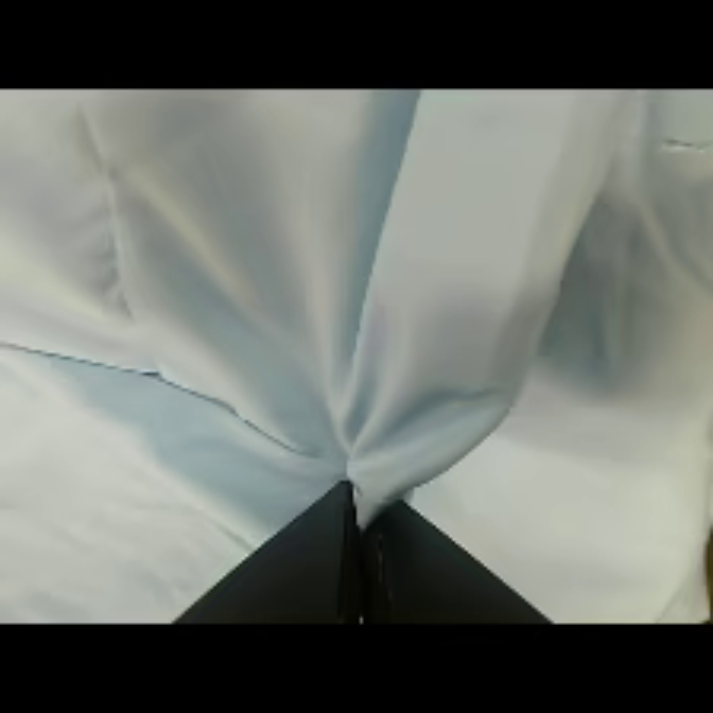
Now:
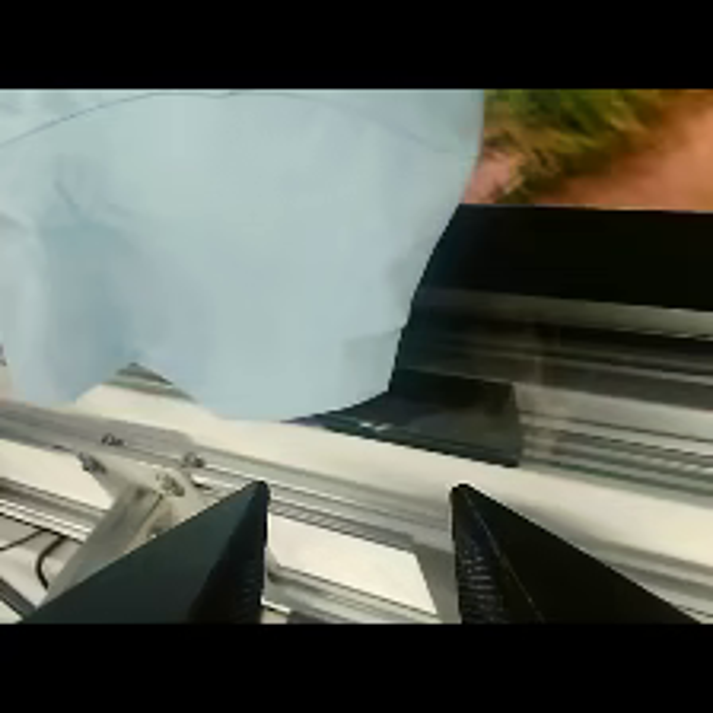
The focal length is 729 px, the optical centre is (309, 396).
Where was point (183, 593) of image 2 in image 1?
on the gripper
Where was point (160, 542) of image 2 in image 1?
on the gripper
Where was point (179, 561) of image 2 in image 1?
on the gripper
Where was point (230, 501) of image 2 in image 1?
on the gripper
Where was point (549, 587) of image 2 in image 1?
on the gripper
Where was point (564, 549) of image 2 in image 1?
on the gripper
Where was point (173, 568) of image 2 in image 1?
on the gripper
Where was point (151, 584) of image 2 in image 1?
on the gripper
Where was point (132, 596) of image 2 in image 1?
on the gripper
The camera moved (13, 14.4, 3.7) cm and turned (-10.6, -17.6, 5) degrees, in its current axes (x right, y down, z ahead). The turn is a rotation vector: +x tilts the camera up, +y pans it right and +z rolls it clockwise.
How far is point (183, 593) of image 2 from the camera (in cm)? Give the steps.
Match in image 1: it moves with the camera, so can't triangulate
Estimated depth ≈ 10.9 cm
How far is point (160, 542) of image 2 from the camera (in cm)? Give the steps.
Match in image 1: it moves with the camera, so can't triangulate
Estimated depth ≈ 12.7 cm
